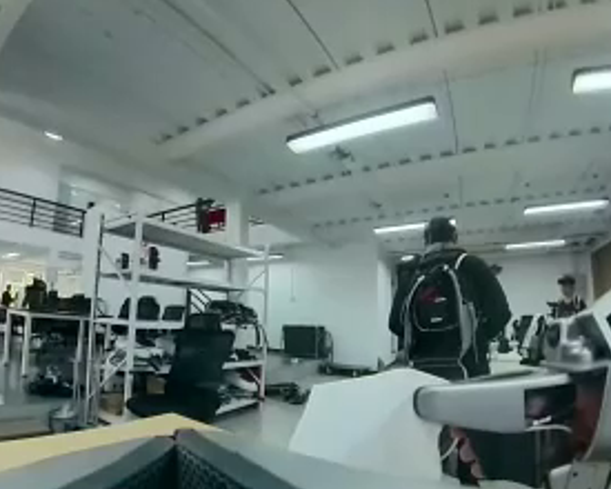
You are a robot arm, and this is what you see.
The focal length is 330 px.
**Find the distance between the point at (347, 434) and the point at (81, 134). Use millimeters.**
approx. 2957 mm

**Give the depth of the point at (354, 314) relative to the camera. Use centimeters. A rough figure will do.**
approx. 582 cm

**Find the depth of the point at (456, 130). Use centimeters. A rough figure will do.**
approx. 332 cm

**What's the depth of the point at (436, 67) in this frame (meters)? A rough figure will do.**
approx. 2.21 m

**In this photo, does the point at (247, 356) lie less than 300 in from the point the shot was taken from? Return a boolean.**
true

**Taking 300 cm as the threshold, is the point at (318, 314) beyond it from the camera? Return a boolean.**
true

